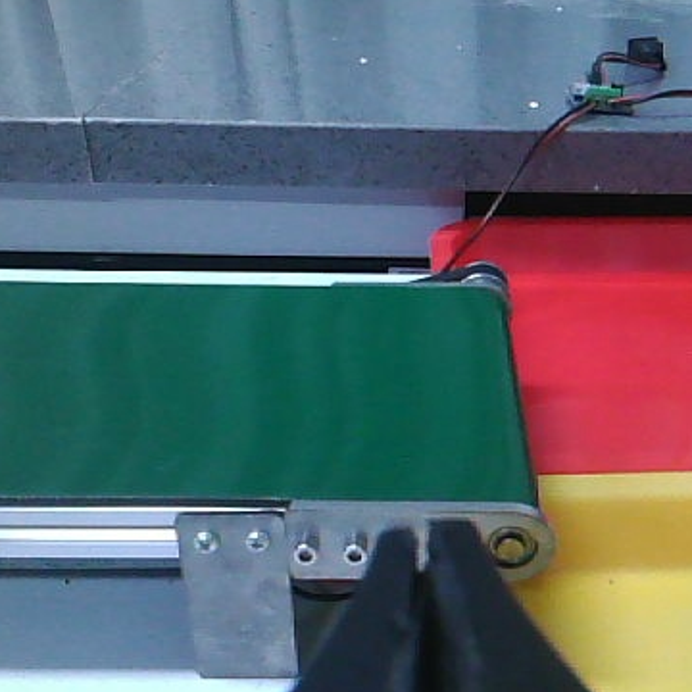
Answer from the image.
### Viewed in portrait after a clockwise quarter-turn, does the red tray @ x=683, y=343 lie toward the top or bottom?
bottom

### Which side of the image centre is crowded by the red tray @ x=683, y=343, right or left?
right

